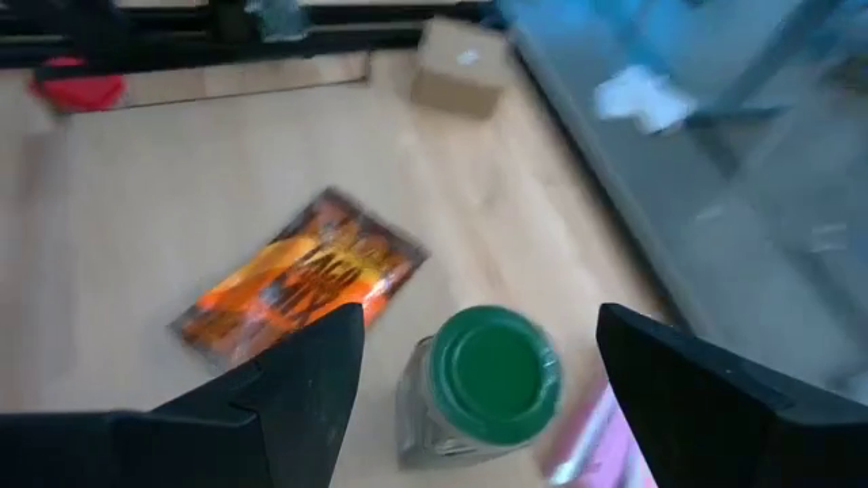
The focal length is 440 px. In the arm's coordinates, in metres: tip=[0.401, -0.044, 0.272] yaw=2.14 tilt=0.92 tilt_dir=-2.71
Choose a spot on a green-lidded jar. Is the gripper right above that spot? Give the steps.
Green-lidded jar: at (480, 380)
Going straight down, the gripper lands at: (460, 354)
Gap right in the picture ≈ 0.006 m
Gap up in the picture ≈ -0.007 m
Picture right, in the arm's axes = (cos(yaw), sin(yaw)) = (cos(2.14), sin(2.14)) = (-0.539, 0.842)
Picture up, in the arm's axes = (-sin(yaw), cos(yaw)) = (-0.842, -0.539)
Move = gap right · picture right + gap up · picture up = 0.006 · (-0.539, 0.842) + (-0.007) · (-0.842, -0.539) = (0.003, 0.009) m
Goal = tip + move = (0.401, -0.044) + (0.003, 0.009) = (0.404, -0.035) m
Distance to move = √(0.003² + 0.009²) = 0.009 m
Lined up (within 0.02 m)? 0.009 < 0.02, so yes
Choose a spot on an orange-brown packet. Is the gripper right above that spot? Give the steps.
Orange-brown packet: at (339, 259)
Going straight down, the gripper lands at: (460, 354)
Gap right in the picture ≈ -0.048 m
Gap up in the picture ≈ 0.086 m
Picture right, in the arm's axes = (cos(yaw), sin(yaw)) = (cos(2.14), sin(2.14)) = (-0.539, 0.842)
Picture up, in the arm's axes = (-sin(yaw), cos(yaw)) = (-0.842, -0.539)
Move = gap right · picture right + gap up · picture up = -0.048 · (-0.539, 0.842) + 0.086 · (-0.842, -0.539) = (-0.047, -0.087) m
Goal = tip + move = (0.401, -0.044) + (-0.047, -0.087) = (0.354, -0.131) m
Distance to move = √((-0.047)² + (-0.087)²) = 0.099 m
Lined up (within 0.02 m)? 0.099 ≥ 0.02, so no
